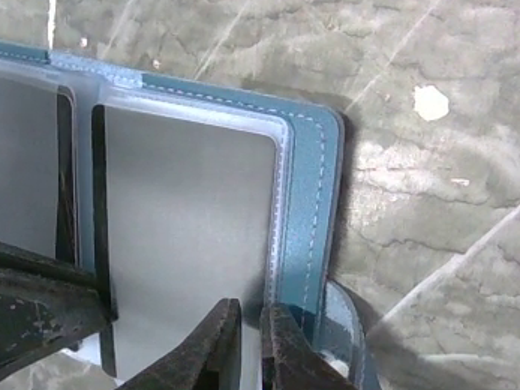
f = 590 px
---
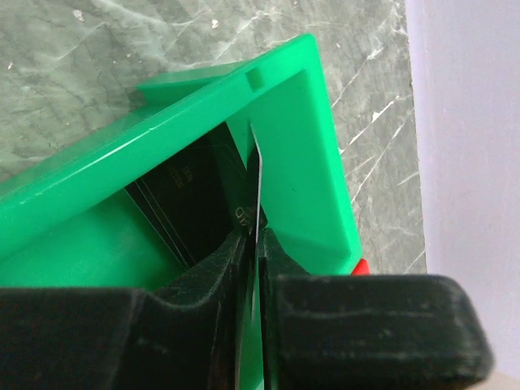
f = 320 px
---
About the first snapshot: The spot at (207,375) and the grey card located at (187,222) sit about 7 cm from each other.
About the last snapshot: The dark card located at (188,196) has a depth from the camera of 16 cm.
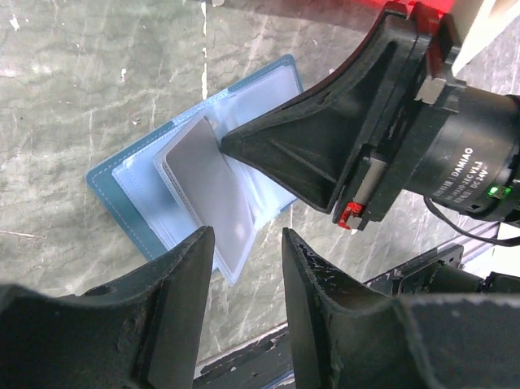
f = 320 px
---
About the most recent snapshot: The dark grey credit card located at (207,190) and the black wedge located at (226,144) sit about 3 cm from each other.
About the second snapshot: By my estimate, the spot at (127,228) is 16 cm from the camera.
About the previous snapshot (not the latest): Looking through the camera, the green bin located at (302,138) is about 14 cm away.
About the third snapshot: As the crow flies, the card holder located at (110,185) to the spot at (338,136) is 13 cm.
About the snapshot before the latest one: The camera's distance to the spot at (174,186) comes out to 16 cm.
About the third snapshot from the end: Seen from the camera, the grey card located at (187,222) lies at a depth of 16 cm.
